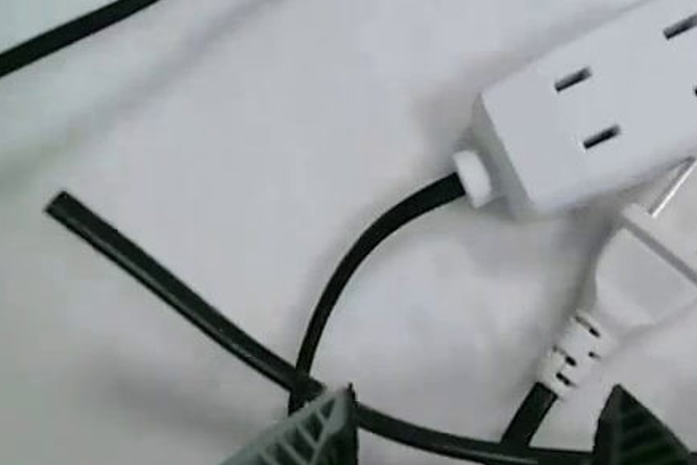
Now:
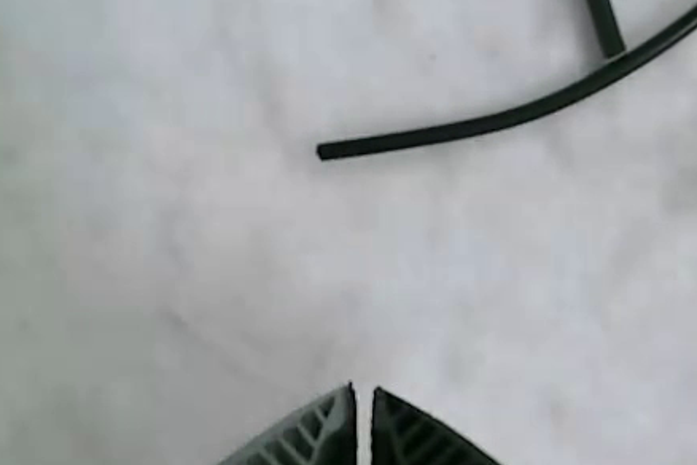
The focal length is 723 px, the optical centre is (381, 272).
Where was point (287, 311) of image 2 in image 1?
out of view
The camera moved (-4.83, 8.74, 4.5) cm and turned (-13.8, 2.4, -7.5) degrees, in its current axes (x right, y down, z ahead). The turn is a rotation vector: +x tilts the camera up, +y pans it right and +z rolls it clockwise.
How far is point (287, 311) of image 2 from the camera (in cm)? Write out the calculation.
In image 1: out of view, so can't triangulate
Depth by eye ≈ 12.0 cm
